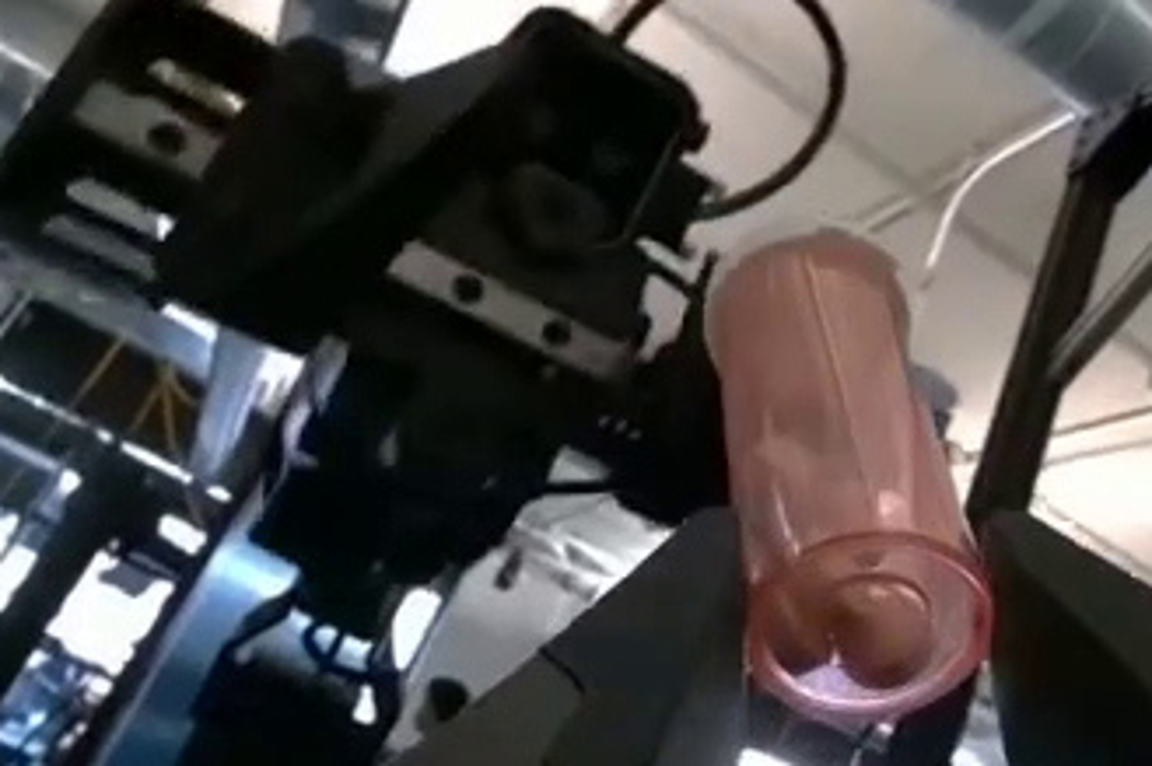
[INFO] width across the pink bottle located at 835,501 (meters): 0.022
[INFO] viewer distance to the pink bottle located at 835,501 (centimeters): 10.0
